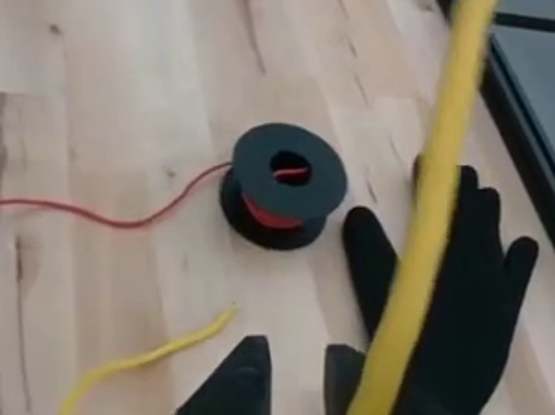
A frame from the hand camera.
How much jaw opening does the small black spool seen at (x=300, y=197) require? Round it. Tell me briefly. -> 6cm wide.
The black glove seen at (x=467, y=333) is how far from the small black spool seen at (x=300, y=197)? Round it. Tell me briefly. -> Roughly 12cm in a straight line.
How far into the scene is the small black spool seen at (x=300, y=197), counting from the camera? Round it. Tell me briefly. -> About 33cm from the camera.
